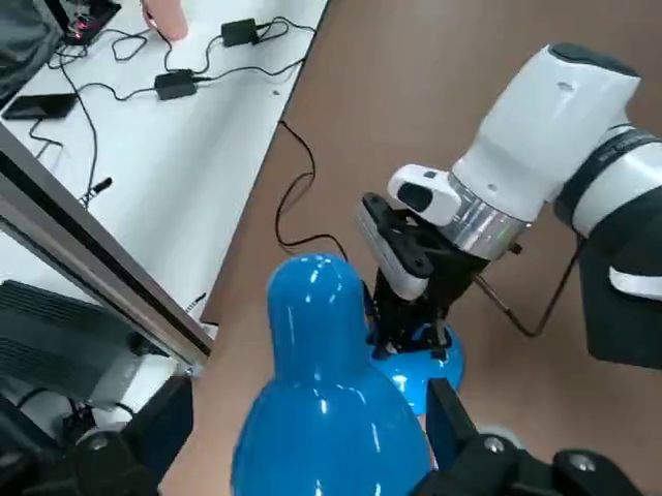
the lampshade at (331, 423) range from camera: 7 inches
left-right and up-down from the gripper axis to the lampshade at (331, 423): right by 0 inches, then down by 1 inch
